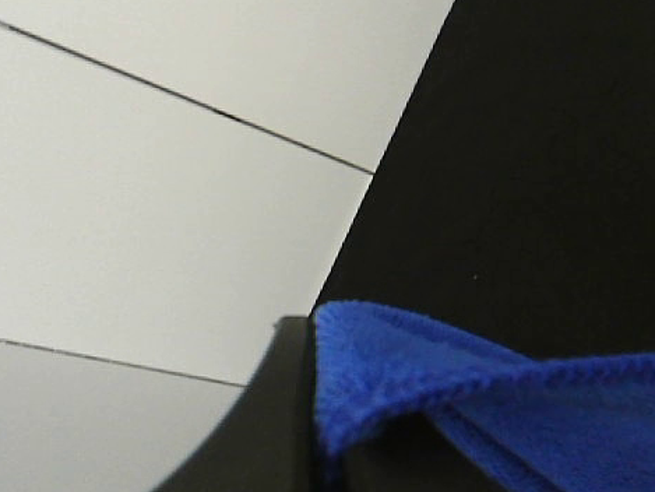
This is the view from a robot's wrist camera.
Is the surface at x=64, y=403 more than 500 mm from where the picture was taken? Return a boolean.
true

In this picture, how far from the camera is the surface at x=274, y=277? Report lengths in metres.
0.985 m

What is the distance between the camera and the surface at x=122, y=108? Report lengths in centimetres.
81.2 cm

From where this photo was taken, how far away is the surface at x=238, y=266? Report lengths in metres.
0.955 m

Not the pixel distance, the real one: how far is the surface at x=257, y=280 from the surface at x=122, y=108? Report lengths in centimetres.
30.6 cm

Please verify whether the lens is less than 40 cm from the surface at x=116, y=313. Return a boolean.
false

